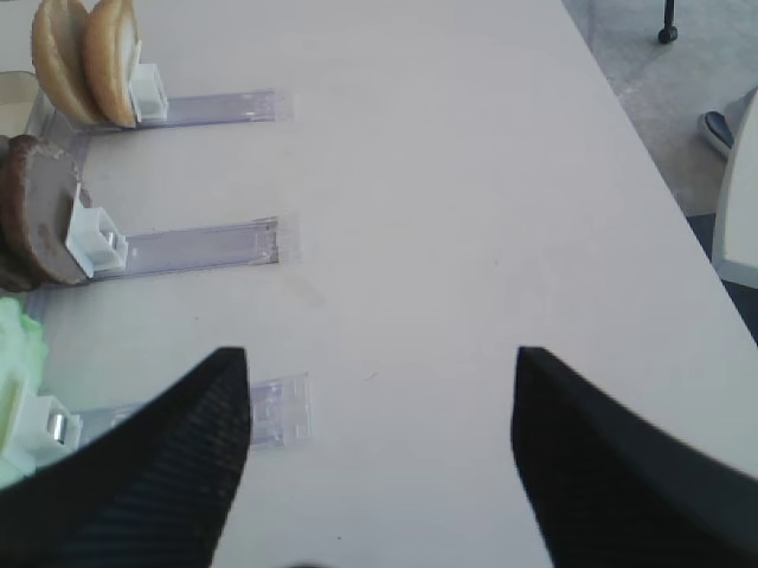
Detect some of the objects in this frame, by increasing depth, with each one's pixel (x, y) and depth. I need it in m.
white plastic block: [30, 445]; 0.279 m
brown burger patty: [38, 187]; 0.324 m
clear plastic rail: [281, 417]; 0.325 m
white plastic block: [92, 238]; 0.359 m
clear plastic rail: [255, 243]; 0.400 m
white plastic block: [149, 99]; 0.456 m
clear plastic rail: [46, 122]; 0.464 m
shoe: [713, 126]; 1.582 m

